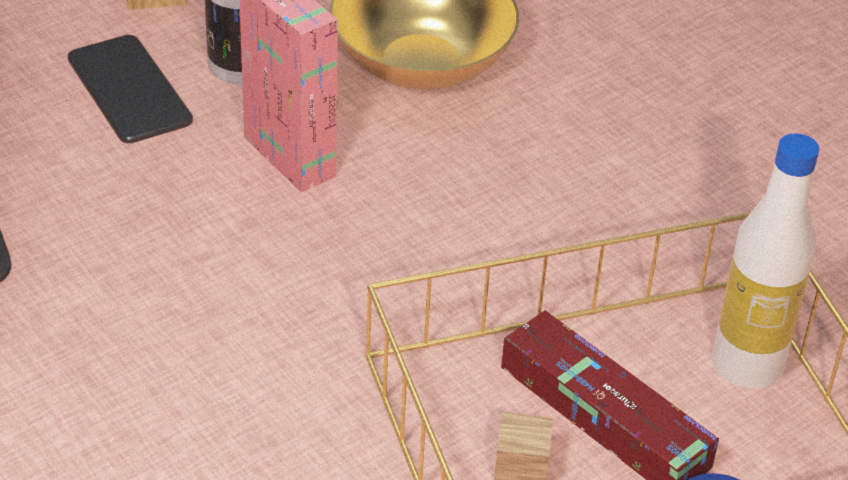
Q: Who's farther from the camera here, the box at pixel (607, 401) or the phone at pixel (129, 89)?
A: The phone
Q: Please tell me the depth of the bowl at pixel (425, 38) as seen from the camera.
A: 1.80 m
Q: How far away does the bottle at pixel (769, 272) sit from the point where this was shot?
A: 1.39 m
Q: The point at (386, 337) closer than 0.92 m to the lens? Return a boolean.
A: False
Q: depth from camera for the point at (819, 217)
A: 1.64 m
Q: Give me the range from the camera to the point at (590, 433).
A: 1.43 m
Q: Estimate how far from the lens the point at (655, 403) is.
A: 1.41 m
